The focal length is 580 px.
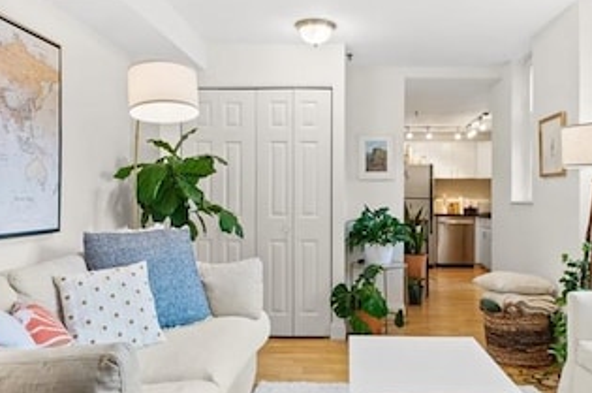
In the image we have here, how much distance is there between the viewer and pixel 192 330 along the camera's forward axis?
2810mm

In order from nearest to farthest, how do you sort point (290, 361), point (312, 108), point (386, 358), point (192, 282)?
1. point (386, 358)
2. point (192, 282)
3. point (290, 361)
4. point (312, 108)

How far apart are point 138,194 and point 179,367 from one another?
68.9 inches

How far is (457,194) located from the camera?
1089cm

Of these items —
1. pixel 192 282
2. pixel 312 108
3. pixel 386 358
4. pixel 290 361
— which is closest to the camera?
pixel 386 358

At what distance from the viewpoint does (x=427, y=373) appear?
2253 mm

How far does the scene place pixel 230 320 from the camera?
9.85ft

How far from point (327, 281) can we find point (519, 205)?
1.88m

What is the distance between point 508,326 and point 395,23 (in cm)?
231

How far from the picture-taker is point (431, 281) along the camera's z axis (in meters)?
8.21

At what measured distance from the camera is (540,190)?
4.50 meters

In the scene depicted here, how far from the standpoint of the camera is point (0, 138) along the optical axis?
8.81 ft

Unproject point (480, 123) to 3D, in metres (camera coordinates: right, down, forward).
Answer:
(2.92, -1.15, 9.00)

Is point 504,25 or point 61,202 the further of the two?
point 504,25

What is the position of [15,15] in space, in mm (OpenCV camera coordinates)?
(-1315, -848, 2897)

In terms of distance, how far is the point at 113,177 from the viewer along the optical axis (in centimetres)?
406

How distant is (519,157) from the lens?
5296mm

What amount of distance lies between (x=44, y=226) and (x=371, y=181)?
3.28 m

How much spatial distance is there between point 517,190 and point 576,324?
2.68 meters

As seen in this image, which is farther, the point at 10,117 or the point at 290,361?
the point at 290,361

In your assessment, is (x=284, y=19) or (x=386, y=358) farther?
(x=284, y=19)

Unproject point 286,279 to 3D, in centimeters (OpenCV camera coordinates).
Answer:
(-7, 70, 484)

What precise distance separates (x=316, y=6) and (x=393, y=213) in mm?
2290
